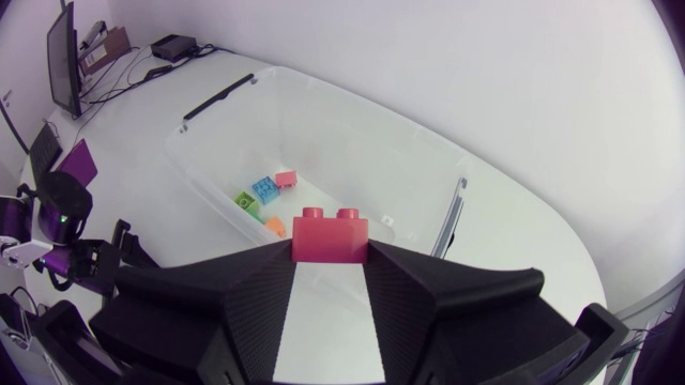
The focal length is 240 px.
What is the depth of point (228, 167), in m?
0.31
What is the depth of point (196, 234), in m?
0.33
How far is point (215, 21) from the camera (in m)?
0.64
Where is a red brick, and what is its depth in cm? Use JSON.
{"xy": [331, 233], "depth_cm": 9.5}
